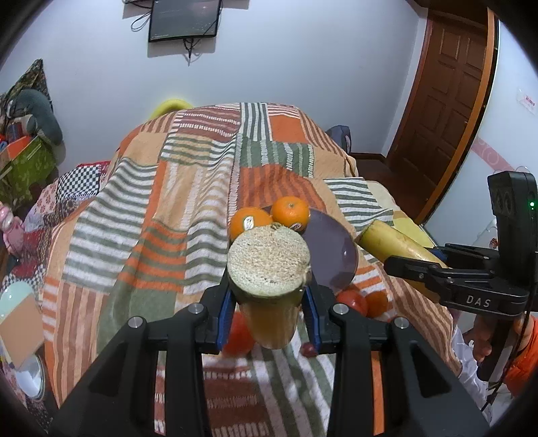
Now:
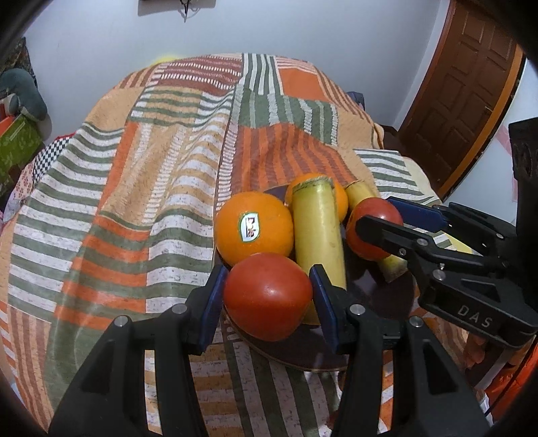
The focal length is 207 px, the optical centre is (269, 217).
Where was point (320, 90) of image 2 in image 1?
[302, 133]
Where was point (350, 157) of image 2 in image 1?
[320, 185]
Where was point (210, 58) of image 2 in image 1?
[215, 109]
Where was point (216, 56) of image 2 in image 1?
[219, 107]
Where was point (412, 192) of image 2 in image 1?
[371, 207]
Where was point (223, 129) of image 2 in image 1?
[230, 169]
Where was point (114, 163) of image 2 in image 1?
[153, 189]
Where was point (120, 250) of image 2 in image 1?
[165, 244]
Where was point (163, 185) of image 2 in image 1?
[191, 206]
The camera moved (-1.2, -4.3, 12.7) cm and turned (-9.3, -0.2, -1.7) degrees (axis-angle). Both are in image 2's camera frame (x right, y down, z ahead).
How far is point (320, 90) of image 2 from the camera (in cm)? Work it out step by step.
Match in image 1: (302, 133)
Lens distortion: too large to triangulate
Depth by eye ≈ 44.1 cm
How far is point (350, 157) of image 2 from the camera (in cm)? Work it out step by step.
Match in image 1: (320, 185)
Lens distortion: too large to triangulate
Depth by eye ≈ 30.0 cm
